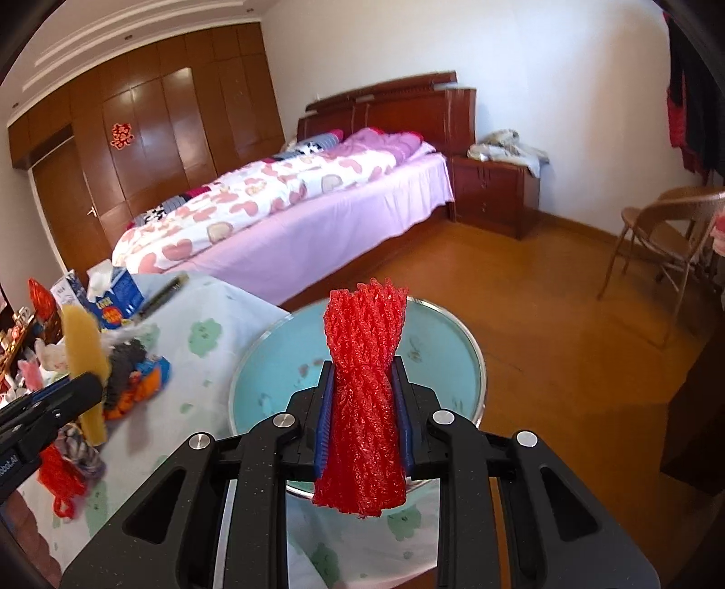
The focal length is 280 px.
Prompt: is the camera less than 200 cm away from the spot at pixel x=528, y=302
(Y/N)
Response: Y

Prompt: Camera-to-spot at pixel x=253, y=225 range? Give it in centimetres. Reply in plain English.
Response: Approximately 105 cm.

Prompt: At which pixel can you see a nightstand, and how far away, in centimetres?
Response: x=494, y=195, 148 cm

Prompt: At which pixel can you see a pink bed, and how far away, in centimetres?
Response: x=290, y=213, 112 cm

